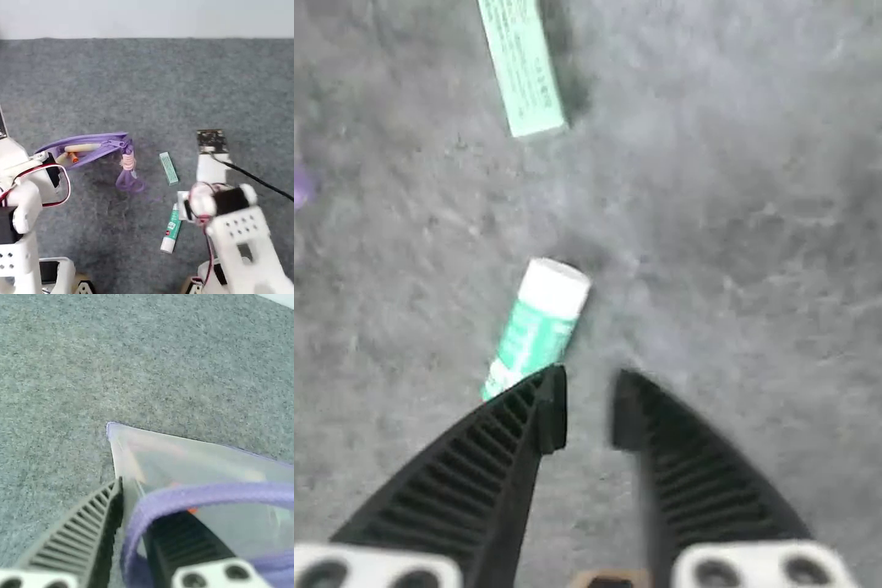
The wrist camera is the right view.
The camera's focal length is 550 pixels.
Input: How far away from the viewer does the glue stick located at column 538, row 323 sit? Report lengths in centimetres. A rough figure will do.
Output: Roughly 17 centimetres.
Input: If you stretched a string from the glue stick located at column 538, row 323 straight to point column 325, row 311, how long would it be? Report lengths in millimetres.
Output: Somewhere around 78 millimetres.
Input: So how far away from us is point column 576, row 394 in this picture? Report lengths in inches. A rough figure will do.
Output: Around 7 inches.
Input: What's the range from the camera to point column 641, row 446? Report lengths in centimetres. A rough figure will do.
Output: 10 centimetres.
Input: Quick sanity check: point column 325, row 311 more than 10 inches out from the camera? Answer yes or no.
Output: No.
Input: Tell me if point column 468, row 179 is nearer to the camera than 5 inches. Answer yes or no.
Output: No.
